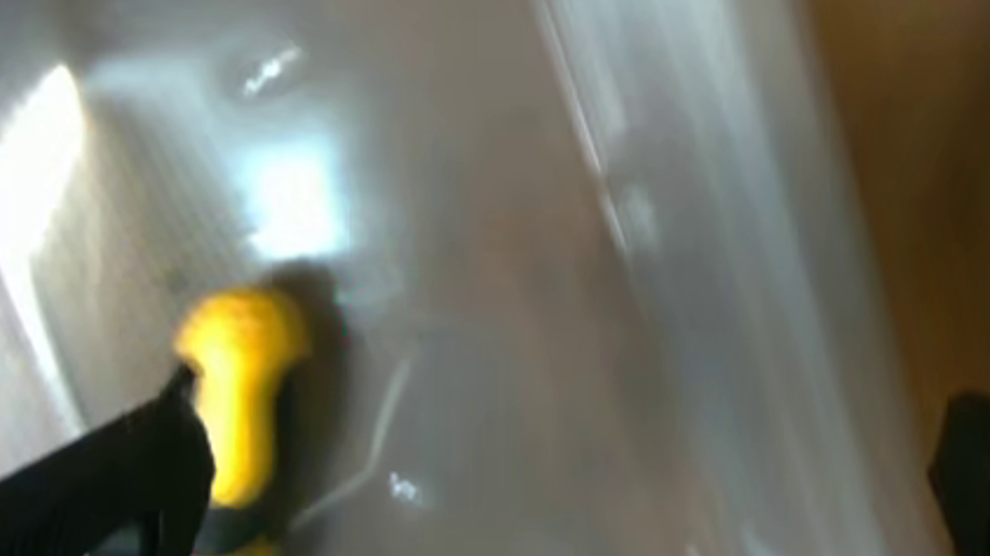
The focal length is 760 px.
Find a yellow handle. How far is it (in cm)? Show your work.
Pixel: (240, 341)
Edge pixels: (229, 291), (272, 474)
Size in pixels = √((272 − 229)² + (474 − 291)²) = 188 px
Real size ≈ 4.9 cm
Distance from the camera = focal length × real size ÷ size in pixels = 760 × 4.9 ÷ 188 = 19.8 cm
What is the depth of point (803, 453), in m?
0.231
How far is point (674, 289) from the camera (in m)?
0.225
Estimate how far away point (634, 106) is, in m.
0.222
